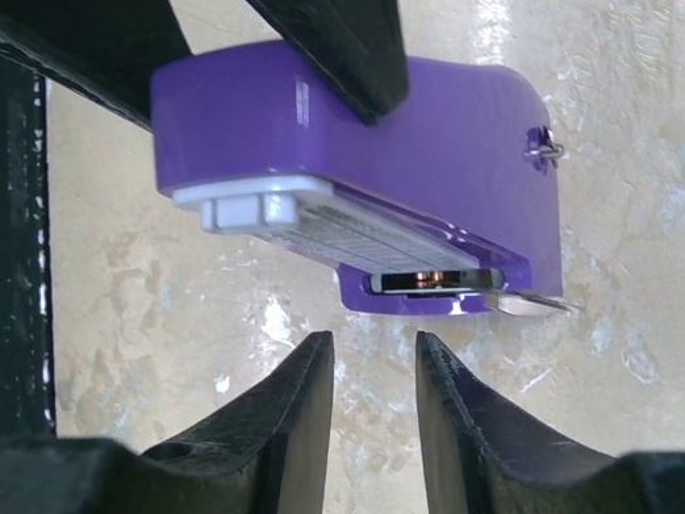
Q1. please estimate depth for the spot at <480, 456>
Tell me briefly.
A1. The spot at <480, 456> lies at roughly 7.0 cm from the camera.

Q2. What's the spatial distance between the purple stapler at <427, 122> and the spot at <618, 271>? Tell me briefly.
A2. The distance from the purple stapler at <427, 122> to the spot at <618, 271> is 18.3 cm.

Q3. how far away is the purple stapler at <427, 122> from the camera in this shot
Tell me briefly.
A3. The distance from the camera to the purple stapler at <427, 122> is 14.1 cm.

